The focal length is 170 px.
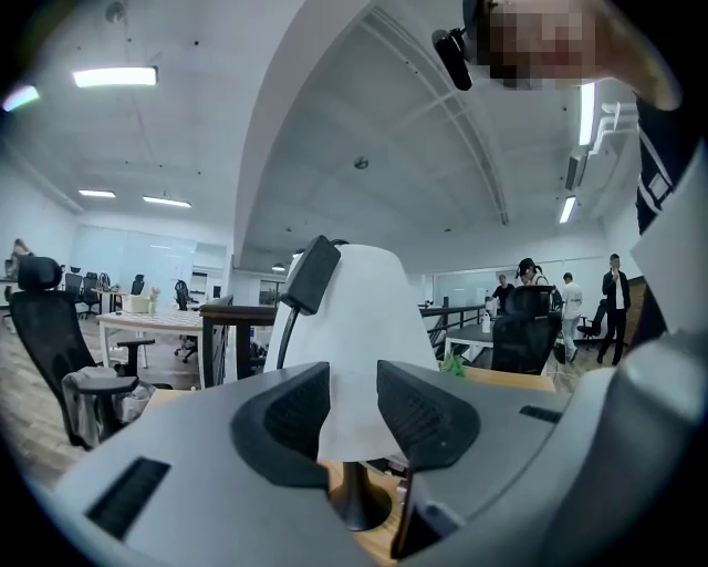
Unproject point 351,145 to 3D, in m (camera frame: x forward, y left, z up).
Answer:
(2.457, 0.046, 2.376)

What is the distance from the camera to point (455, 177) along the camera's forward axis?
294.9 centimetres

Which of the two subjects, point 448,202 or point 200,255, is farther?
point 200,255

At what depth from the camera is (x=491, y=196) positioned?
3.04m

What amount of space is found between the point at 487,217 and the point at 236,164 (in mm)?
6861

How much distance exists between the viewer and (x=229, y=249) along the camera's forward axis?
4230mm

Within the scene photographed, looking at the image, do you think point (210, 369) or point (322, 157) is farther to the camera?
point (322, 157)

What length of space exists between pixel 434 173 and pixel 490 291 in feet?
14.46

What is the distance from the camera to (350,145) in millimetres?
2458

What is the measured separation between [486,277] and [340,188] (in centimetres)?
541.7

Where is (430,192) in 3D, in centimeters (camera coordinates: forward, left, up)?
(357.5, -186.5, 217.1)

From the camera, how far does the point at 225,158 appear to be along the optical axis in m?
2.47

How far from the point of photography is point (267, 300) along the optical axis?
635.1cm

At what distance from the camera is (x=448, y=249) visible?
5.48 m

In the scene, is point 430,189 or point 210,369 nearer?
point 210,369

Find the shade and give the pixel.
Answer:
(365, 322)

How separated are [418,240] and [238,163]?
245.13 inches

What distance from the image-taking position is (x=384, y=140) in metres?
2.31
